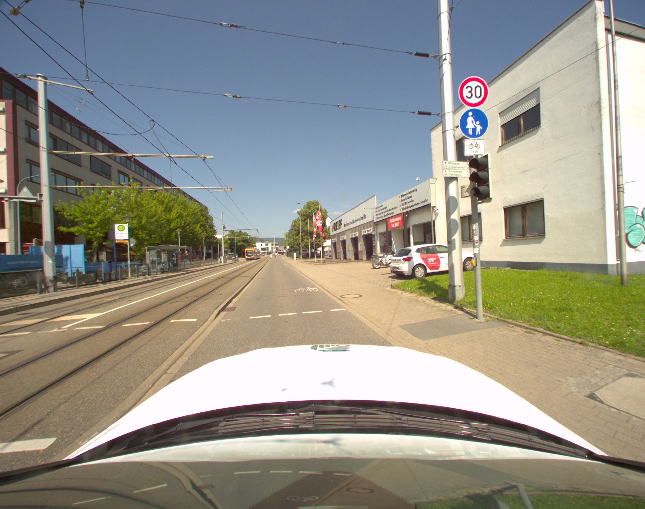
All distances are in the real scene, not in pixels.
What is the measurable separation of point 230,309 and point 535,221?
40.0ft

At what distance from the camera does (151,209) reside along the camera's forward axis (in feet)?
105

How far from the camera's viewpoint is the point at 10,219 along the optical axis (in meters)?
21.0

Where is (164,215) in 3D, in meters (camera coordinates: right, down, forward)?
(-21.78, -4.92, 32.38)

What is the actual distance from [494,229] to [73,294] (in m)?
18.2

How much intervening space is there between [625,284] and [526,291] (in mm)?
2184

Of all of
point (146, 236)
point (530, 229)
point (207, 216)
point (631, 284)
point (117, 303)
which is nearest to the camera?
point (631, 284)

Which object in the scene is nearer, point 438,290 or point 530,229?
point 438,290

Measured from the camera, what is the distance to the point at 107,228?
69.7 feet

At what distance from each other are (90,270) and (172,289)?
8348mm

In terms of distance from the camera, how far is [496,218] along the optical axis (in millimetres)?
11323

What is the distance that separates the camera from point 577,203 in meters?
8.30

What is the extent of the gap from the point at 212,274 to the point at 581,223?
22159 mm

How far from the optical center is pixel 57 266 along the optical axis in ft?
36.3

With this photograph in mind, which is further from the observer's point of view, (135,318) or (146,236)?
(146,236)

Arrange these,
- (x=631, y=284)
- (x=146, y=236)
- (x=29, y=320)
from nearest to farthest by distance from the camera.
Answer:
(x=631, y=284) < (x=29, y=320) < (x=146, y=236)

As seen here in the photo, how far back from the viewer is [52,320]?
6.15 m

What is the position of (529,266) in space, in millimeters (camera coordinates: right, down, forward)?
(8351, 550, 9970)

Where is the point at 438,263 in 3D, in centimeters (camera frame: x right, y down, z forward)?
(464, 44, 1007)

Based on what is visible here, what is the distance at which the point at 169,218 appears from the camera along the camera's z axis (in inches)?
1274

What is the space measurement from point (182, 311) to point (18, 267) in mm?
10596

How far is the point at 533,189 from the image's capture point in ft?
31.7

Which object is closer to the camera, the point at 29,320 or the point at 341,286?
the point at 29,320
